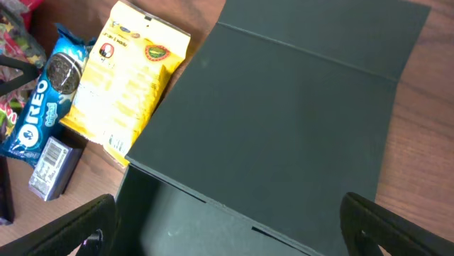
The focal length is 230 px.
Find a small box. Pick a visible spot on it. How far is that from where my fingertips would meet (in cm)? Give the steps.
Where the fingertips would meet: at (224, 211), depth ≈ 9.5 cm
Small box: at (53, 167), depth ≈ 28.9 cm
Forward = object depth − fingertip depth = 28.9 − 9.5 = 19.4 cm
Right of the fingertips ≈ -21.7 cm
Down from the fingertips ≈ 1.7 cm
Distance = √(forward² + right² + down²) = √(19.4² + (-21.7)² + 1.7²) = 29.2 cm
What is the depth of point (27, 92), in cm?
30.1
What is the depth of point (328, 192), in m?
0.180
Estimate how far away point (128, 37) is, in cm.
26.5
